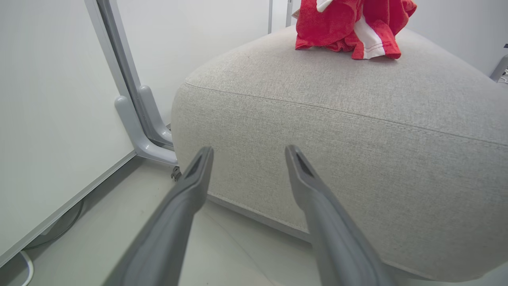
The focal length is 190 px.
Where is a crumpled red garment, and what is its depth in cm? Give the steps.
Pixel: (329, 27)
Opposite edges: (296, 29), (401, 29)
Apparent size = 401 - 296 = 105 px
Real size ~ 16.3 cm
Distance from the camera = focal length * real size / apparent size = 190 * 16.3 / 105 = 29.5 cm
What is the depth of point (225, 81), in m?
0.304
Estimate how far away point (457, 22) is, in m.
0.847
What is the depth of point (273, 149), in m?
0.269
